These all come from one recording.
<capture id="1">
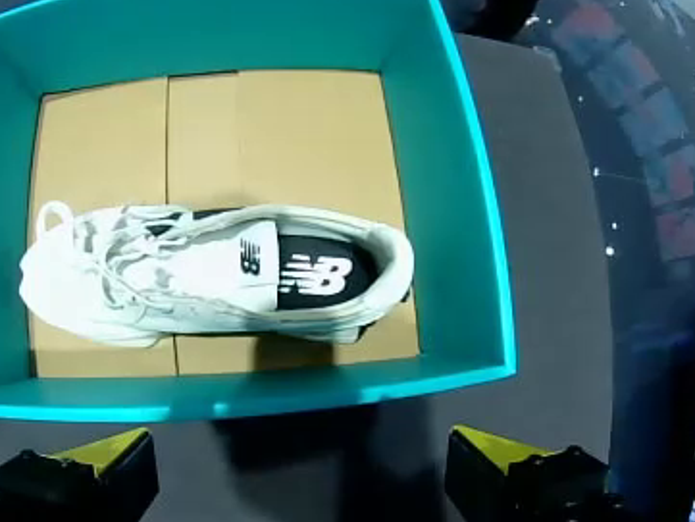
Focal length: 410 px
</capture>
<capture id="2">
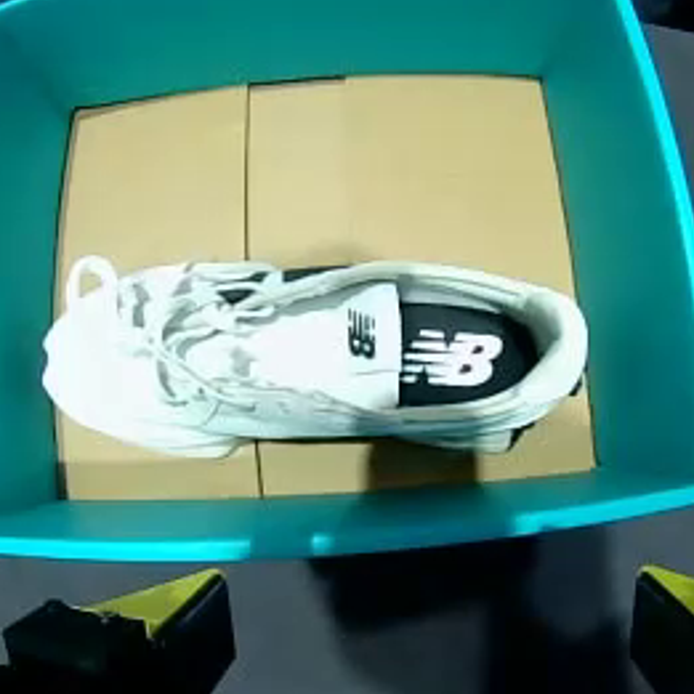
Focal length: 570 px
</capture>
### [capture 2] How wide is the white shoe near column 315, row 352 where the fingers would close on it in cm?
7.6 cm

